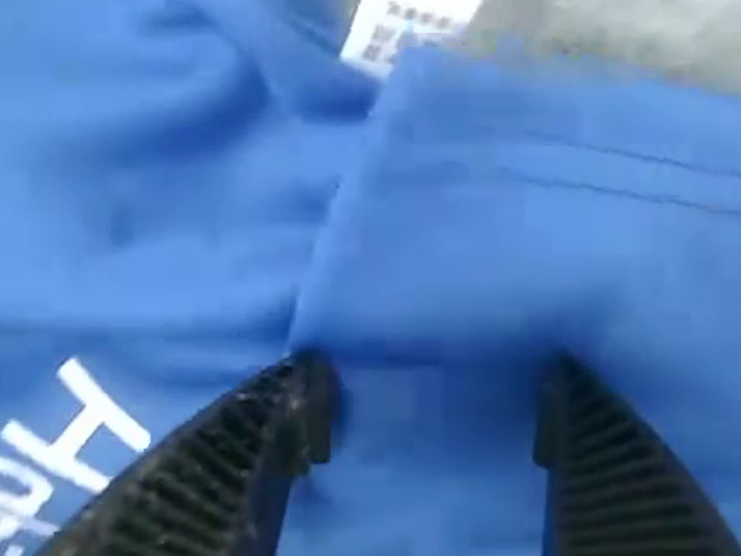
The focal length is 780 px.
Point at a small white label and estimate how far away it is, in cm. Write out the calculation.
Pixel: (412, 12)
Opposite edges: (359, 4), (446, 39)
Span in pixels = √((446 - 359)² + (39 - 4)²) = 94 px
Physical span ≈ 1.4 cm
Distance = focal length · physical span / span in pixels = 780 · 1.4 / 94 = 11.6 cm
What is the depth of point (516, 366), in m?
0.13
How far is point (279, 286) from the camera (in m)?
0.13
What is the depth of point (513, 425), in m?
0.13
